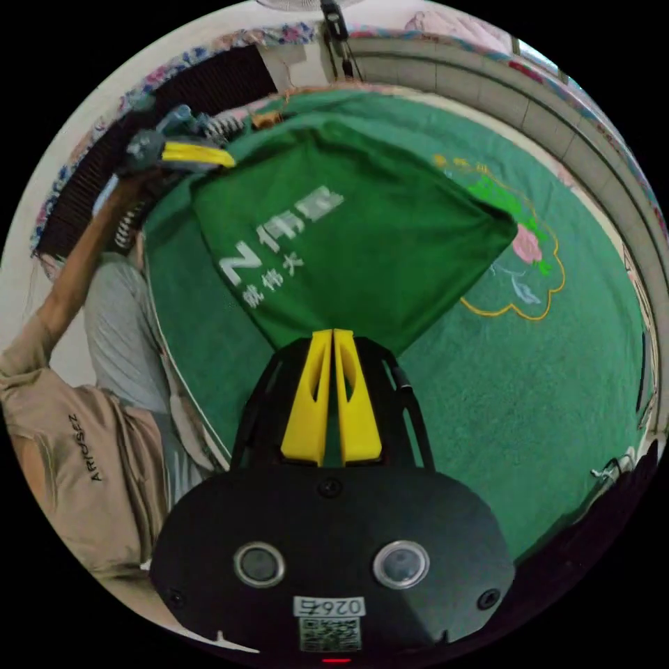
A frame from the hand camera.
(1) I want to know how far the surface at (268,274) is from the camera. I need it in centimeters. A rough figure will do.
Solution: 22 centimeters.
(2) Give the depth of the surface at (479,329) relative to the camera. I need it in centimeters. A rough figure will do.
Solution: 18 centimeters.
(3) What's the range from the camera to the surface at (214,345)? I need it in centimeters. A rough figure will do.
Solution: 24 centimeters.
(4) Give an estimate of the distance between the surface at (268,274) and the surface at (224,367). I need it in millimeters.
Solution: 132 millimeters.
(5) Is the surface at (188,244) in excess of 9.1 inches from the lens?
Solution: Yep.
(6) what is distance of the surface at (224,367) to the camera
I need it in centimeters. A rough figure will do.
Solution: 23 centimeters.
